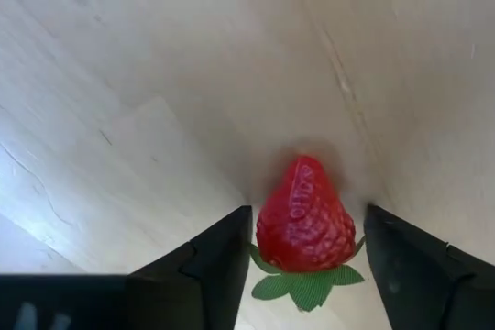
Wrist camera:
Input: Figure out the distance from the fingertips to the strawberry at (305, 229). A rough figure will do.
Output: 2 centimetres
